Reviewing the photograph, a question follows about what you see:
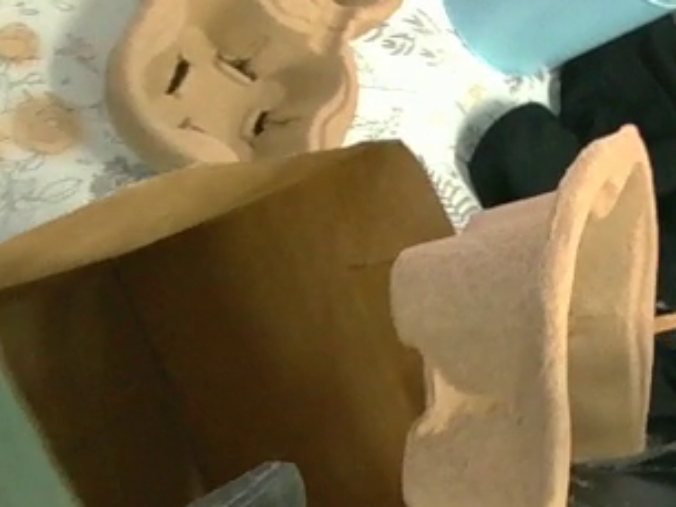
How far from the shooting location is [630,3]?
547 mm

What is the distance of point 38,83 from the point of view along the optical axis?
51.0 cm

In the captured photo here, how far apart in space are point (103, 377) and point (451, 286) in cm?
31.2

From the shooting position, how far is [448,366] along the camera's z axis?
20.1cm

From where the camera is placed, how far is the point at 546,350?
17.0cm

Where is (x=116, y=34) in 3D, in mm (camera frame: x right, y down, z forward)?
(-105, -108, 532)

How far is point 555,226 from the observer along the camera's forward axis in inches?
6.82

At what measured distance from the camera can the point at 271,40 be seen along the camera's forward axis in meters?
0.509

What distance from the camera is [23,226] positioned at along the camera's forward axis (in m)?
0.492

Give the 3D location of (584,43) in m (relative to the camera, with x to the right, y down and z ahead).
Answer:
(0.156, -0.135, 0.603)

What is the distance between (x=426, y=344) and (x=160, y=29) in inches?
11.84

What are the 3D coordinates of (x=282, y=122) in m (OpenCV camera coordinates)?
(-0.025, -0.065, 0.512)

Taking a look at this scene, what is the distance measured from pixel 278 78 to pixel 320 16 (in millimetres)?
39

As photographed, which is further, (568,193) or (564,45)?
(564,45)

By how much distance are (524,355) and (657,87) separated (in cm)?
51.5

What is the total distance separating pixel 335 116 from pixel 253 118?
4.7 centimetres

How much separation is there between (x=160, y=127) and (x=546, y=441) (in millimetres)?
315

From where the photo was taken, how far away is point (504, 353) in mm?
184

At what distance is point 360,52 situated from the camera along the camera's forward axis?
1.971 ft
